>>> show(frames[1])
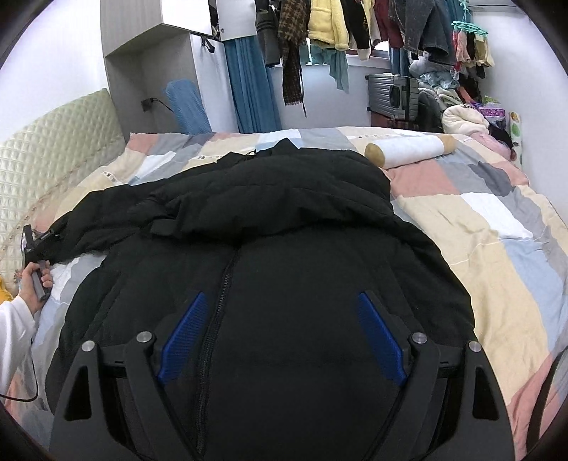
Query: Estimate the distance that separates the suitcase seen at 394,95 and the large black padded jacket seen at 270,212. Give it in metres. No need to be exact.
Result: Roughly 1.78m.
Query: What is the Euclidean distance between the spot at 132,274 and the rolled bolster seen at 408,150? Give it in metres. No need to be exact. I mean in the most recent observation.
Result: Roughly 0.66m.
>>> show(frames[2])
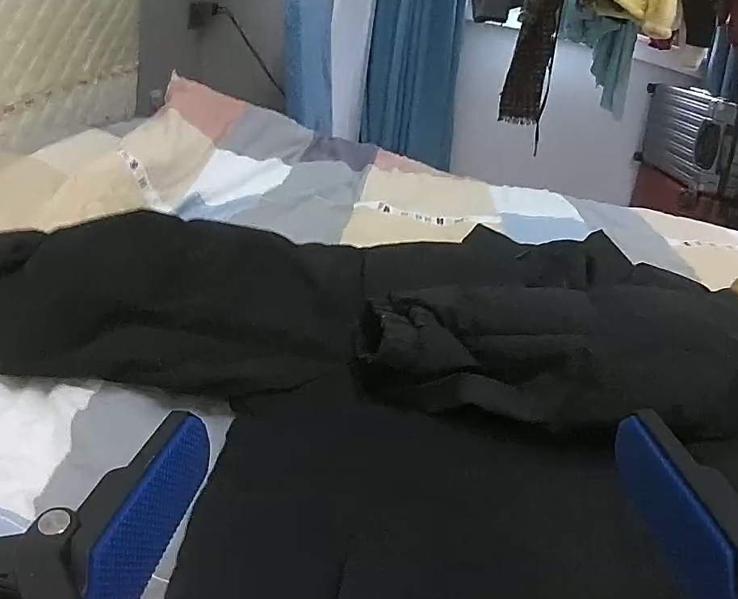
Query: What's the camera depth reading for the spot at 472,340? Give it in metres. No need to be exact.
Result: Roughly 0.36m.
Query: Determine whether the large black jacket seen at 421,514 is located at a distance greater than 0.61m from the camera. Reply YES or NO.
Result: NO.
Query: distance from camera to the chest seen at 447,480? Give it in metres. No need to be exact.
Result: Roughly 0.30m.
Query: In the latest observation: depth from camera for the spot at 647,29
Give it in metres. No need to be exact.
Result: Roughly 1.05m.
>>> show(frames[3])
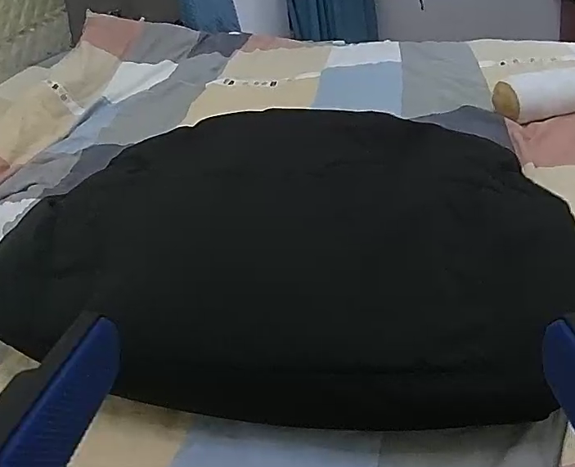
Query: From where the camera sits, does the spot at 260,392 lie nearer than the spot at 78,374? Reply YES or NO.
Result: NO.
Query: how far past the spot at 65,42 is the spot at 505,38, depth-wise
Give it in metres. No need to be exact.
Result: Roughly 0.88m.
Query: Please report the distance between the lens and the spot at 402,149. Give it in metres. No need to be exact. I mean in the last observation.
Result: Roughly 0.46m.
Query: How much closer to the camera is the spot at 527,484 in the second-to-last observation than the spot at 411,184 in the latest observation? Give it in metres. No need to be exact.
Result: 0.10m.
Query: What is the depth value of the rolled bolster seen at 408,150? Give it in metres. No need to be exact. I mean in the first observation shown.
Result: Roughly 0.48m.
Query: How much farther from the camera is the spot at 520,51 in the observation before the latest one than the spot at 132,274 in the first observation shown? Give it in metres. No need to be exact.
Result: 1.04m.
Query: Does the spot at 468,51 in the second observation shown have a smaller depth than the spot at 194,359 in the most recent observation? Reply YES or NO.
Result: NO.
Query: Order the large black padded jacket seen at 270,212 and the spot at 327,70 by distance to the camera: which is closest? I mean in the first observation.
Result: The large black padded jacket seen at 270,212.
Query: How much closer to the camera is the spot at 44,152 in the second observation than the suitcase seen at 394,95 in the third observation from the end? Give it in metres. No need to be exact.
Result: 0.72m.
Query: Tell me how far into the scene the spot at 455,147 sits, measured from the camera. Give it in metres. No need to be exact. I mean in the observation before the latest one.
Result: Roughly 2.27m.
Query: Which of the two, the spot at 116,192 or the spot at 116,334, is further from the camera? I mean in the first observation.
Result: The spot at 116,192.
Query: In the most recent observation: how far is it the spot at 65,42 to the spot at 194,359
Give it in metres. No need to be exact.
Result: Roughly 1.40m.
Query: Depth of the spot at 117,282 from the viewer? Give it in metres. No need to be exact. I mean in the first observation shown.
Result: Roughly 0.26m.
